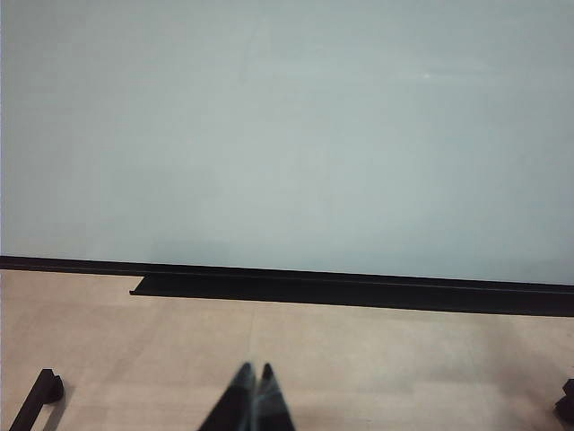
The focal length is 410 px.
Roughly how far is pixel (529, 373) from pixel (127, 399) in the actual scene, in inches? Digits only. 18.2
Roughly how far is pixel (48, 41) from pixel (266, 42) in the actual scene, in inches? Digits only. 9.7
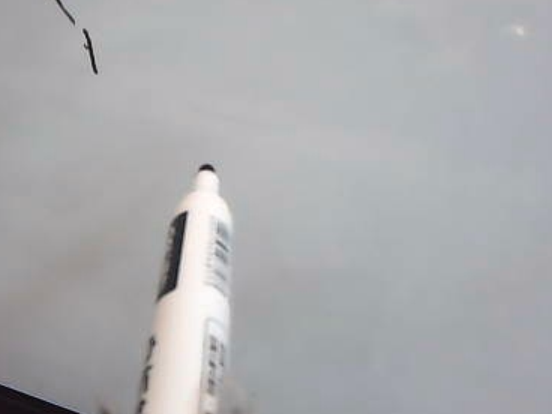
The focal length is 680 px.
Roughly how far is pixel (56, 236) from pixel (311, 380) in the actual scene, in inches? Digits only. 6.6
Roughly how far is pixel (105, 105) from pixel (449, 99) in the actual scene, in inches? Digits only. 6.9
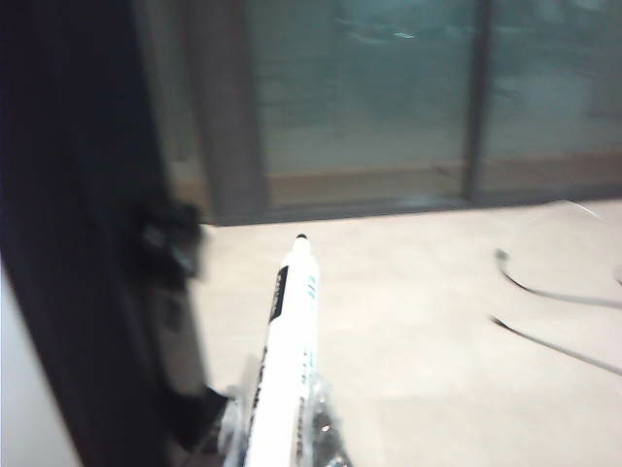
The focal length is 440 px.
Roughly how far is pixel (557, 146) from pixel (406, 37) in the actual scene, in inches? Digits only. 35.9
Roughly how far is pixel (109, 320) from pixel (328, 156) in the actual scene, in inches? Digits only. 79.9
